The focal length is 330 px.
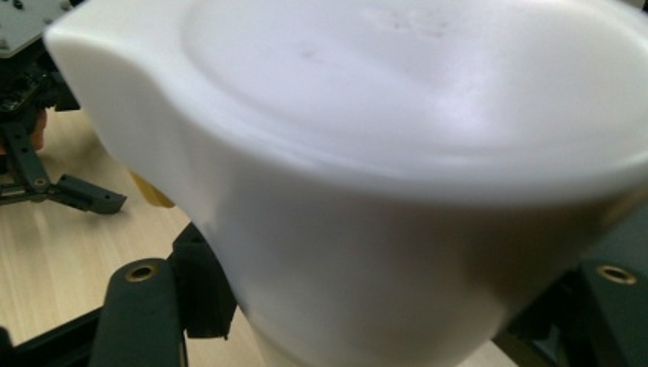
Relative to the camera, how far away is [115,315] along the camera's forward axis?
0.057 meters

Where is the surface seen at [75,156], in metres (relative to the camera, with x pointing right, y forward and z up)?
(-0.207, 0.276, 0.022)

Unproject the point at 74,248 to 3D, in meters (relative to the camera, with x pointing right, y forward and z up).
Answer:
(-0.166, 0.219, -0.043)

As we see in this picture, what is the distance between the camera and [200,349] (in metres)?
0.175

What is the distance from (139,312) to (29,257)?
22.7cm

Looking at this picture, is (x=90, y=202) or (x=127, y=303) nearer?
(x=127, y=303)

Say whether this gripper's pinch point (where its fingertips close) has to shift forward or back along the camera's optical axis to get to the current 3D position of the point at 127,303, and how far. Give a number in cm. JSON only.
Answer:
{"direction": "back", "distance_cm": 5.2}

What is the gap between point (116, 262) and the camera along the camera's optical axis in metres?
0.211

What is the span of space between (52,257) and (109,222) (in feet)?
0.124

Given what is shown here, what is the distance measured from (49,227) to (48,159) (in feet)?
0.249

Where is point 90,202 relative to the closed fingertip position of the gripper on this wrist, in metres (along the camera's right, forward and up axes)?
(-0.160, 0.102, -0.006)

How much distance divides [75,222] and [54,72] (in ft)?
0.341

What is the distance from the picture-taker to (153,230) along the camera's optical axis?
225 mm

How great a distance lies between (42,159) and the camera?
0.274 meters

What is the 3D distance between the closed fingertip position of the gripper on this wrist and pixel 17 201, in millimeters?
207

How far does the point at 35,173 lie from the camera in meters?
0.195

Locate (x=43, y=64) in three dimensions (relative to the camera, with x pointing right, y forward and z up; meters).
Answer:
(-0.184, 0.217, 0.078)

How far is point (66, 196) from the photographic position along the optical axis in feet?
0.676

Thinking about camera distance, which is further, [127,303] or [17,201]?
[17,201]

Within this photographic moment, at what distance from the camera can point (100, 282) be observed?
0.665 ft

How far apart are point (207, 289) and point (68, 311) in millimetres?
178

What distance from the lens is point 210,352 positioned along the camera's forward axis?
0.174 m

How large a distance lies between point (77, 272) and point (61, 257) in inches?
0.75
